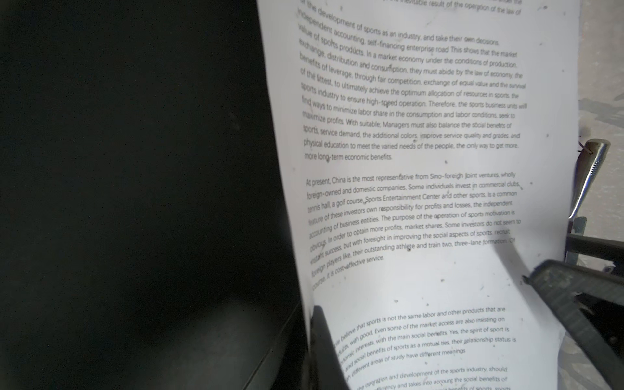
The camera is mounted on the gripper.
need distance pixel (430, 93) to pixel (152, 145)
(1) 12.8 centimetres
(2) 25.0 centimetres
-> 1
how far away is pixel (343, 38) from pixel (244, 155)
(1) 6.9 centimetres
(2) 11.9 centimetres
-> 1
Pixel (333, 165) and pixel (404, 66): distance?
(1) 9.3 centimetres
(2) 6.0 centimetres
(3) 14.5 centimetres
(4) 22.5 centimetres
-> 2
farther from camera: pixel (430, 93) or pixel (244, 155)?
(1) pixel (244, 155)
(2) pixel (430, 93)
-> 2
